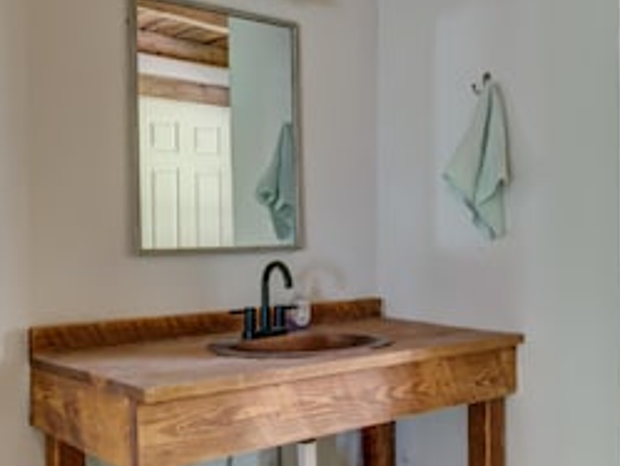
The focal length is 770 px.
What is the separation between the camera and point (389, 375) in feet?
6.35

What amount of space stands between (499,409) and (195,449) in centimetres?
104

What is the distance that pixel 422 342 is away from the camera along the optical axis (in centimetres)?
210

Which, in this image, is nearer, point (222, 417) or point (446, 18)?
point (222, 417)

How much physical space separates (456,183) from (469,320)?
0.43 metres

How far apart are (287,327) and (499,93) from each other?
0.94 m

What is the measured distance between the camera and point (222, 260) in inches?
91.9

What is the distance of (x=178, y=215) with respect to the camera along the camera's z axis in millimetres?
2234

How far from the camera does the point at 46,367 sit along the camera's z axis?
1.89 metres

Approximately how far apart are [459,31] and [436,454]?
137cm

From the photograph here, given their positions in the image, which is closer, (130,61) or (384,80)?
(130,61)

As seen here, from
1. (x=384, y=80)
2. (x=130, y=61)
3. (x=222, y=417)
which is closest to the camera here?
(x=222, y=417)

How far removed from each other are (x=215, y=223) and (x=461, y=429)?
3.35 feet

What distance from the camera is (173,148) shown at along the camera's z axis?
2227 mm

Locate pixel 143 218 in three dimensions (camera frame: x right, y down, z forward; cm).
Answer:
(-46, -4, 216)

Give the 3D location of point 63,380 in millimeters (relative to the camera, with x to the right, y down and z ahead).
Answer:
(-574, 344, 1816)

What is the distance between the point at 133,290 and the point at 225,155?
49 centimetres

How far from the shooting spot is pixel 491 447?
2246 mm

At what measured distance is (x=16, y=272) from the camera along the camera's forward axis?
195 cm

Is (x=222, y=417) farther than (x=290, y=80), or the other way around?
(x=290, y=80)

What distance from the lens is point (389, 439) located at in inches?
103

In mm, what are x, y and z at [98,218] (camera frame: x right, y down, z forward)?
(-565, -39, 2084)

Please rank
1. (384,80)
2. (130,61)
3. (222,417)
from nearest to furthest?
(222,417)
(130,61)
(384,80)
